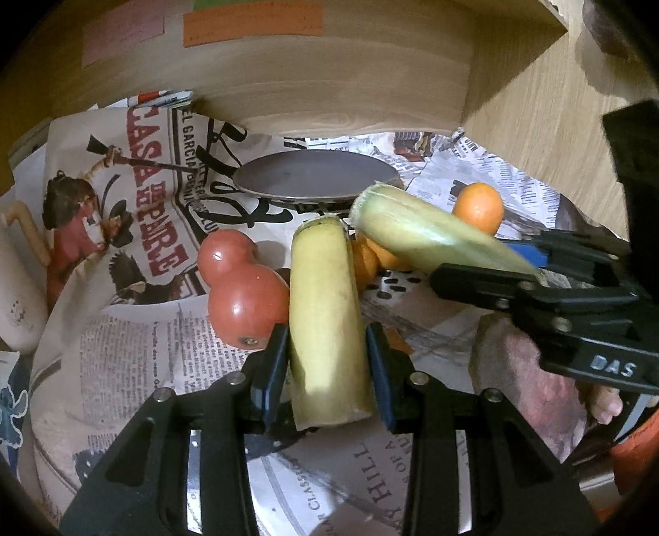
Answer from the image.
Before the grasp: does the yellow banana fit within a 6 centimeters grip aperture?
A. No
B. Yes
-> B. Yes
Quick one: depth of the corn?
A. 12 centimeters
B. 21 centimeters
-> A. 12 centimeters
